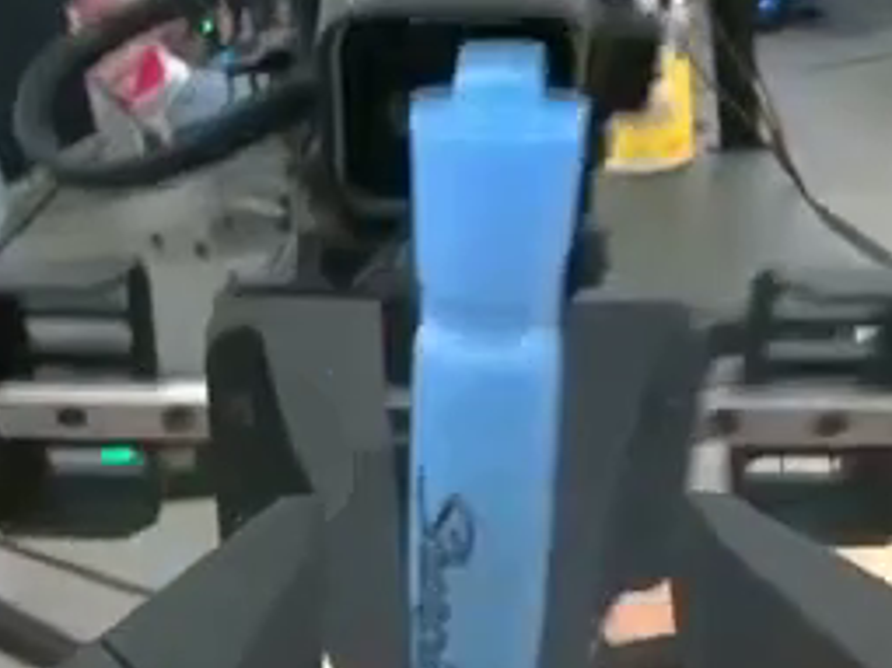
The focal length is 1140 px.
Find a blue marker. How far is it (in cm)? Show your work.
Location: (498, 131)
Edge pixels: (410, 504), (550, 505)
Size in the image = sqrt((550 - 410)^2 + (505 - 504)^2) = 140 px
Real size: about 1.6 cm
Distance = focal length * real size / size in the image = 1140 * 1.6 / 140 = 13.0 cm
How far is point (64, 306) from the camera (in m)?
0.209
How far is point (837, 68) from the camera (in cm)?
571.2
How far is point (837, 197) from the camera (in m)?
4.060
